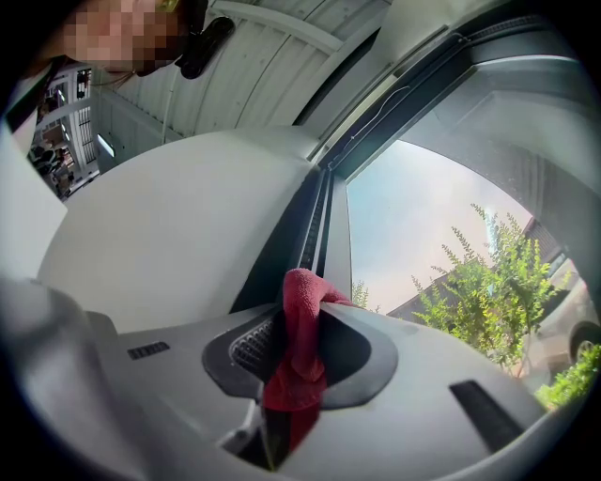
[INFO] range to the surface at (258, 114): 1.09 metres.
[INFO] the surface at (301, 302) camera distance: 0.09 metres.
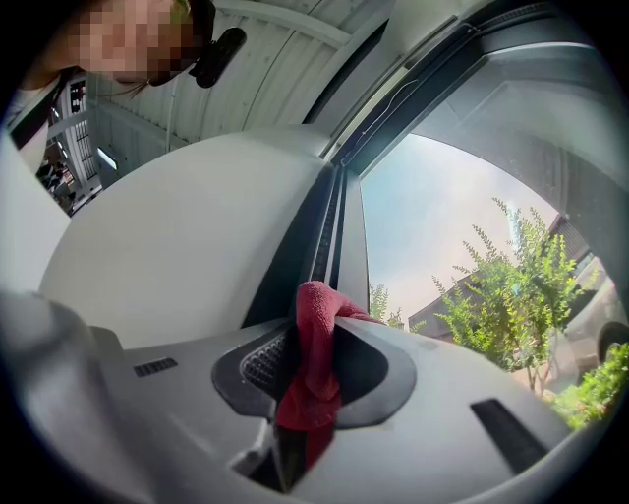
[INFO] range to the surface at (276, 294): 0.15 metres.
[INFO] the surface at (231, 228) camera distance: 0.17 metres.
